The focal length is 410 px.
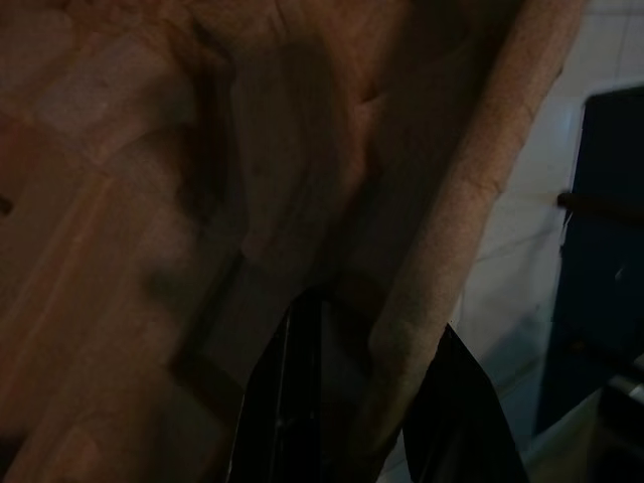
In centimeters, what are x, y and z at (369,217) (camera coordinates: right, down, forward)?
(1.1, -0.4, 9.4)

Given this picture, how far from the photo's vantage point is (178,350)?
11.7 cm

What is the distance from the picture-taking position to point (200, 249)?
115 mm

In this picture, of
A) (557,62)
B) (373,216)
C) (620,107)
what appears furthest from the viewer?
(620,107)

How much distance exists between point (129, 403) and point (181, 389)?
1.7 centimetres

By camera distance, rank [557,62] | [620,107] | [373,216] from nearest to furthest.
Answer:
[557,62], [373,216], [620,107]

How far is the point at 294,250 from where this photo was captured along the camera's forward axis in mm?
99

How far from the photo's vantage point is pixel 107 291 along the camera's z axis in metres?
0.12

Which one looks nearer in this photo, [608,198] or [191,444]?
[191,444]

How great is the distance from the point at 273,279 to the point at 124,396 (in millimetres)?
59

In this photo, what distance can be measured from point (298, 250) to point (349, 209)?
0.052 ft

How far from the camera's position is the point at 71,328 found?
121 mm

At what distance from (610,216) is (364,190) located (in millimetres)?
960

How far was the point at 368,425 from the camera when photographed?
6.9cm

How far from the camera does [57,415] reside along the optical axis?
0.392 feet

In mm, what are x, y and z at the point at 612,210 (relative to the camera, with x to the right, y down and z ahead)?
(604, -55, 844)

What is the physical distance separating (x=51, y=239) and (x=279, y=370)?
92 mm

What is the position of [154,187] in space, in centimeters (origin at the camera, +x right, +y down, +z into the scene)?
(-4.6, -1.3, 11.0)

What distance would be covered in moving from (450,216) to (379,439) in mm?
39

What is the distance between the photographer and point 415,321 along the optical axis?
65 millimetres

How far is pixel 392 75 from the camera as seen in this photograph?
9.9 cm

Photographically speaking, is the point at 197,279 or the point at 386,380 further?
the point at 197,279

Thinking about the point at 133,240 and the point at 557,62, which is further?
the point at 133,240
